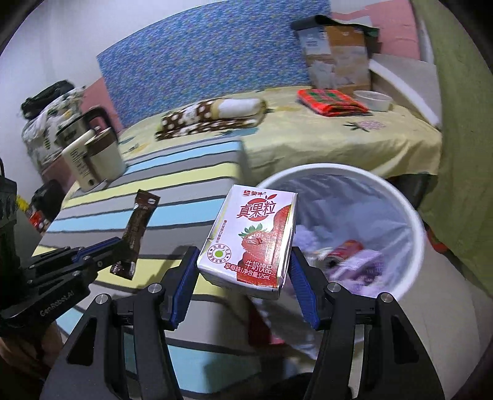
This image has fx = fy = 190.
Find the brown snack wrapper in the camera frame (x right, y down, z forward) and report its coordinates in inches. (-3.8, -0.1, 6.9)
